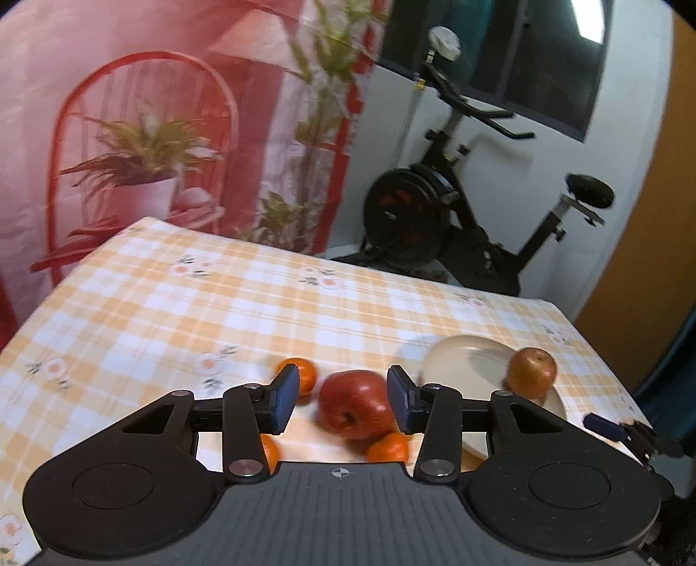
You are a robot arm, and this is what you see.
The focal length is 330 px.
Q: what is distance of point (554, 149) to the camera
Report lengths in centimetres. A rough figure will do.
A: The camera sees point (554, 149) at a depth of 110 centimetres.
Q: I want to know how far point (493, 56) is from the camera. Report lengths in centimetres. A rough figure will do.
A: Relative to the camera, point (493, 56) sits at a depth of 125 centimetres.
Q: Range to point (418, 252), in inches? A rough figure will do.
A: The distance between the lens and point (418, 252) is 57 inches.
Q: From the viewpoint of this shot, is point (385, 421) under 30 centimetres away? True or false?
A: true
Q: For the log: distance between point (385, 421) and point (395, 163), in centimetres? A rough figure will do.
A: The straight-line distance between point (385, 421) and point (395, 163) is 164 centimetres.
